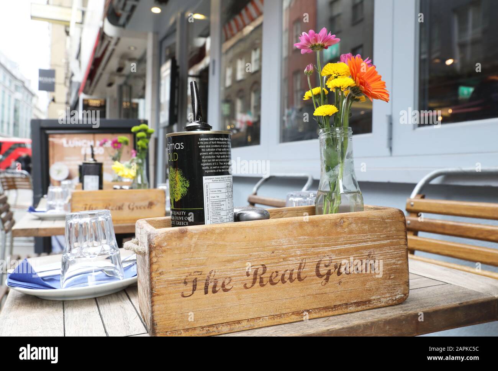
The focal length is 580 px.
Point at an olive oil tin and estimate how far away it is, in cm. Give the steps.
Location: (200, 172)
Edge pixels: (194, 81), (202, 223)
Size in pixels = √((202 − 194)² + (223 − 81)²) = 142 px
Real size ≈ 17.6 cm
Distance from the camera = focal length × real size / size in pixels = 580 × 17.6 / 142 = 71.9 cm
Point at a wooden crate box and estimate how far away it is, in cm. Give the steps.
Location: (269, 270)
Edge pixels: (140, 284), (407, 254)
Size in pixels = √((407 − 140)² + (284 − 254)²) = 269 px
Real size ≈ 32.6 cm
Distance from the camera = focal length × real size / size in pixels = 580 × 32.6 / 269 = 70.3 cm
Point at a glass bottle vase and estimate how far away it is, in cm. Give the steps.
Location: (338, 173)
Edge pixels: (335, 128), (339, 212)
Size in pixels = √((339 − 335)² + (212 − 128)²) = 84 px
Real size ≈ 11.3 cm
Distance from the camera = focal length × real size / size in pixels = 580 × 11.3 / 84 = 78.0 cm
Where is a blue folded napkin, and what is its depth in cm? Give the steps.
Location: (49, 282)
Edge pixels: (7, 279), (135, 274)
Size in pixels = √((135 − 7)² + (279 − 274)²) = 128 px
Real size ≈ 18.4 cm
Distance from the camera = focal length × real size / size in pixels = 580 × 18.4 / 128 = 83.4 cm
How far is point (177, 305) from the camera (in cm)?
66.1
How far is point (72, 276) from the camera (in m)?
0.839
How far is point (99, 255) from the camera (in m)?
0.861
